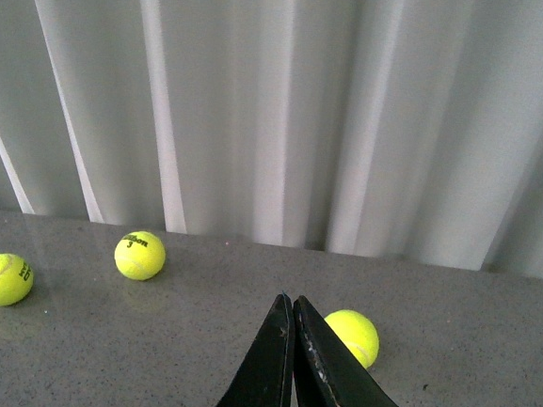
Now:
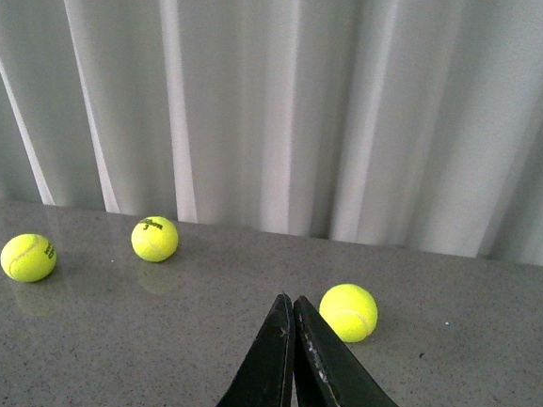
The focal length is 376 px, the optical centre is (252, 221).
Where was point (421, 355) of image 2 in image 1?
[424, 387]
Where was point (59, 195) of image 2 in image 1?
[39, 203]
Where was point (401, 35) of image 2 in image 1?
[406, 36]
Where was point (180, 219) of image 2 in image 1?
[168, 229]
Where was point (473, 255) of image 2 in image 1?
[478, 268]
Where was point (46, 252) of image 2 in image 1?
[21, 274]
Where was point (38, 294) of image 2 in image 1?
[13, 320]
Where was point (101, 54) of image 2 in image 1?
[76, 54]
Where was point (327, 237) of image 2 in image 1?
[323, 249]
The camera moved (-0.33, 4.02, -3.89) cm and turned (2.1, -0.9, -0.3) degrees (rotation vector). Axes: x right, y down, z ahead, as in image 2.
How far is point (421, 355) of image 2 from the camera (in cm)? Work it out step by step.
In image 1: (424, 387)
Lens distortion: small
Corrected for the turn = (424, 387) rotated by (-2.1, 0.9, 0.3) degrees = (433, 406)
Shift in y = 406 - 355 = 51 px
Pixels from centre = 406 - 221 = 185 px
Depth = (focal length × move down - pixels from centre × move ahead) / shift = (376 × 4.02 - 185 × (-3.89)) / 51 = (1511.52 - (-719.65)) / 51 = 2231.17 / 51 = 43.7 cm
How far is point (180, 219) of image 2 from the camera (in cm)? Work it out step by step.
In image 1: (168, 229)
Lens distortion: small
Corrected for the turn = (168, 229) rotated by (-2.1, 0.9, 0.3) degrees = (174, 242)
Shift in y = 242 - 219 = 23 px
Pixels from centre = 242 - 221 = 21 px
Depth = (focal length × move down - pixels from centre × move ahead) / shift = (376 × 4.02 - 21 × (-3.89)) / 23 = (1511.52 - (-81.69)) / 23 = 1593.21 / 23 = 69.3 cm
